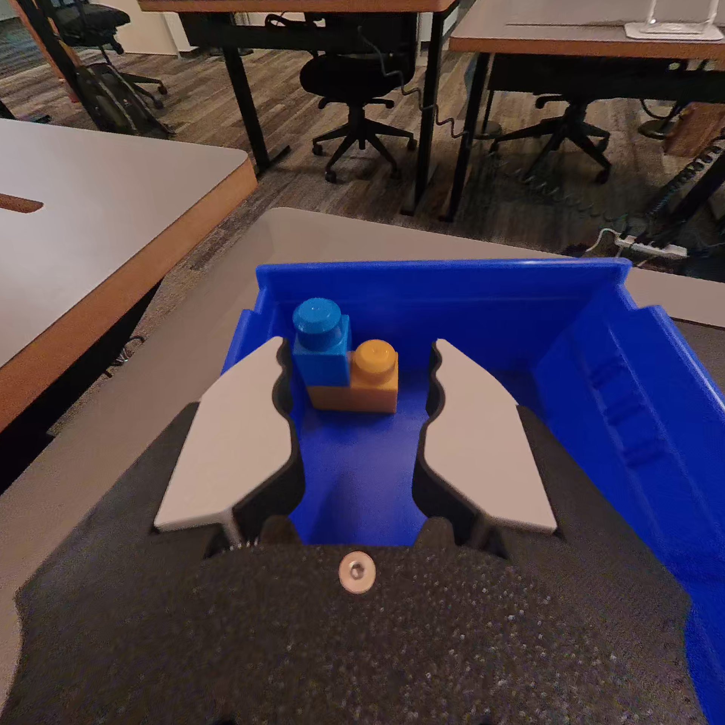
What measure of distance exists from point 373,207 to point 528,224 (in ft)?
2.62

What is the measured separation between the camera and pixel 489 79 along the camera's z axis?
1.06 m

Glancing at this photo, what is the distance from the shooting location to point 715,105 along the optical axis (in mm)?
1569

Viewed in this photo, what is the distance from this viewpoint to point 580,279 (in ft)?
0.58

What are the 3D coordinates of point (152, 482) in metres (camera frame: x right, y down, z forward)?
(-0.046, 0.026, 0.066)

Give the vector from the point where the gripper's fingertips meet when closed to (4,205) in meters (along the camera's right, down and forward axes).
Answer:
(-0.402, -0.167, 0.199)

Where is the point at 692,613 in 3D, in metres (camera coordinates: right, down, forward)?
(0.129, 0.098, 0.119)

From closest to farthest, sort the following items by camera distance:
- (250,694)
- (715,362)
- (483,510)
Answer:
(250,694) < (483,510) < (715,362)

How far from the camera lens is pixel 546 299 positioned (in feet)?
0.62

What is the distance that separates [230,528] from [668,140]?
283.9 cm

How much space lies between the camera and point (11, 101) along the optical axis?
2.88m

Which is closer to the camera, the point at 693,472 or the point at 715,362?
the point at 693,472

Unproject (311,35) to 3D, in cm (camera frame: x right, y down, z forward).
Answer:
(-19.6, -126.4, 117.5)

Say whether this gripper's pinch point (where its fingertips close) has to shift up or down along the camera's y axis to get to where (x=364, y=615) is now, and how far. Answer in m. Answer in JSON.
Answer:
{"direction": "down", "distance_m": 0.046}

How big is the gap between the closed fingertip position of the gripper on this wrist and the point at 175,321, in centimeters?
24.2

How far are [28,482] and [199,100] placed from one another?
368.0 cm

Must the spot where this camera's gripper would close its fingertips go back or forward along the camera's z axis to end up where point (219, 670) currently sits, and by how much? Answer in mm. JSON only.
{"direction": "back", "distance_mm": 104}

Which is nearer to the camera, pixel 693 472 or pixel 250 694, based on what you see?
pixel 250 694

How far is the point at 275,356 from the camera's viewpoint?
0.11 meters

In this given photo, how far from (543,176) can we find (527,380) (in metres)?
2.05

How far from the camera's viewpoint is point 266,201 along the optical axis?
1748 mm

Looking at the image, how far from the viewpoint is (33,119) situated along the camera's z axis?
260.0 cm

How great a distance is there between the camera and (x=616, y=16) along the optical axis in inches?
38.79

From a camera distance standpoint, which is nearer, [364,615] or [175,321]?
[364,615]

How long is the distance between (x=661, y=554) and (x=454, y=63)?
4146 mm

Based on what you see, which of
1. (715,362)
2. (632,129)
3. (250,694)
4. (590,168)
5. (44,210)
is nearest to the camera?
(250,694)

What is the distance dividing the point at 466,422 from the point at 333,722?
2.49 inches
